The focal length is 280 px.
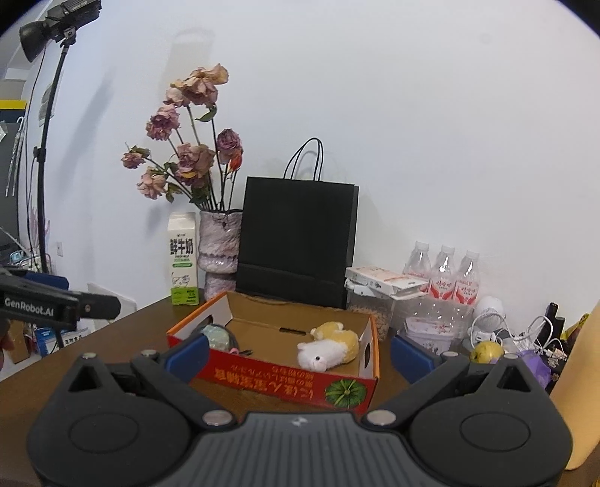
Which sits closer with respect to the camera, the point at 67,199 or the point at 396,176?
the point at 396,176

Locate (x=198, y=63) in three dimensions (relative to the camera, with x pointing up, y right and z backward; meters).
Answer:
(0.674, -0.331, -0.673)

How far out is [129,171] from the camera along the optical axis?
0.86m

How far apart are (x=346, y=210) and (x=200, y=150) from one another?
0.32 metres

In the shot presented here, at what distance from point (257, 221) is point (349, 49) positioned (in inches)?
20.14

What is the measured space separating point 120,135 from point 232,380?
1.03 m

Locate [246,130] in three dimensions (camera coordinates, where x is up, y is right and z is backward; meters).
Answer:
(0.379, -0.146, -0.678)

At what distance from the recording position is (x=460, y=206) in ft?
1.80

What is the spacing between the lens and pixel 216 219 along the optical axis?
2.038 ft

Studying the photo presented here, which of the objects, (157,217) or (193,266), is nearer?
(193,266)

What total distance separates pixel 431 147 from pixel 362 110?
0.18 m

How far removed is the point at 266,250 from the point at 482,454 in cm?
59.1

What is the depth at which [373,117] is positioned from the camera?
569mm

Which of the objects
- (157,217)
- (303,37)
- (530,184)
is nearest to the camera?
(530,184)

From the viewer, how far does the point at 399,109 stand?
544mm

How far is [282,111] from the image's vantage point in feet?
2.08

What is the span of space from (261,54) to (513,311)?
0.97m

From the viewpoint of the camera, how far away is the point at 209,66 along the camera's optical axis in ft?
2.18

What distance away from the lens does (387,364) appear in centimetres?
49.5

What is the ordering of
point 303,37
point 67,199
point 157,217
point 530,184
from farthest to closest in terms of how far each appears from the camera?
point 67,199 > point 157,217 > point 303,37 > point 530,184

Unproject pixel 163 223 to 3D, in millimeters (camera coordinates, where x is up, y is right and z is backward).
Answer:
(160, -455, -843)

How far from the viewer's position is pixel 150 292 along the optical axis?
940mm
